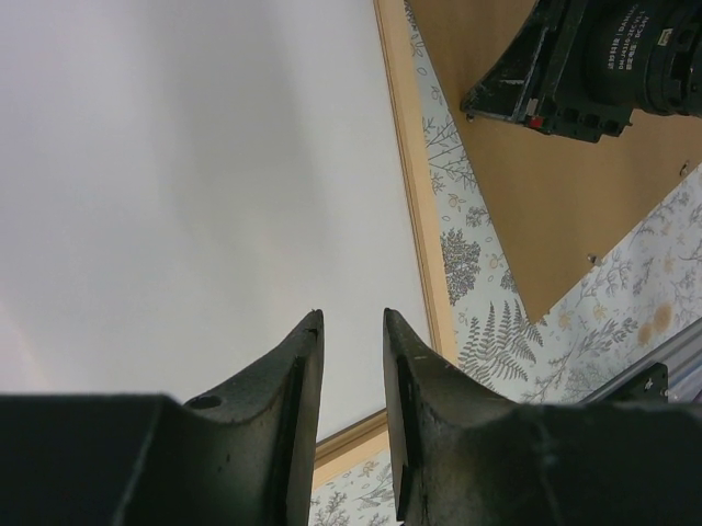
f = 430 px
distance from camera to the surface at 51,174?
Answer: 8.6 inches
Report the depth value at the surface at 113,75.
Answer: 8.8 inches
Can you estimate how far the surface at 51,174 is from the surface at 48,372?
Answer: 4.2 inches
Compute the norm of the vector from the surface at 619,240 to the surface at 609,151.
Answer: 3.8 inches
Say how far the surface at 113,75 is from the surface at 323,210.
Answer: 5.5 inches
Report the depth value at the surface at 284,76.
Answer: 10.5 inches
